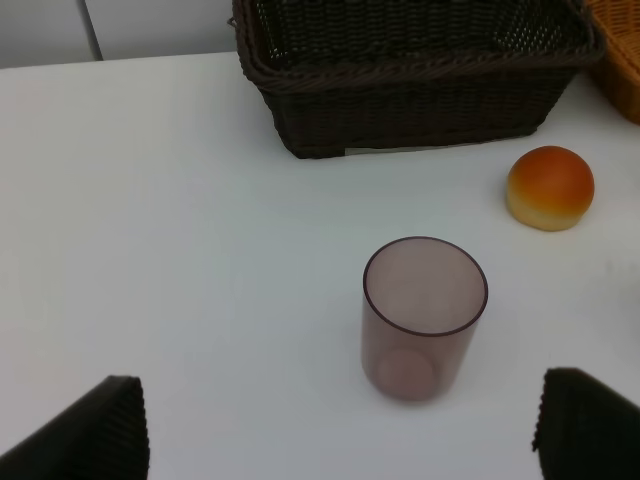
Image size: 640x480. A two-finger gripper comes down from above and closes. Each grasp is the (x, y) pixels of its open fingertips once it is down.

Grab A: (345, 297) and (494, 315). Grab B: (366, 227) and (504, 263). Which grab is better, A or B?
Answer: A

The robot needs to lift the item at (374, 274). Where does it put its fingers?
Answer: [[344, 291], [497, 328]]

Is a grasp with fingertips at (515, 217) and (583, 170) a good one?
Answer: Yes

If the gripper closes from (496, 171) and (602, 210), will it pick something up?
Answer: No

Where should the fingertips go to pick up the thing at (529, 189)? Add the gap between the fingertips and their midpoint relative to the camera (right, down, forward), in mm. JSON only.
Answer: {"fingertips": [[501, 194], [600, 198]], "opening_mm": 75, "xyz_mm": [180, -32, 477]}

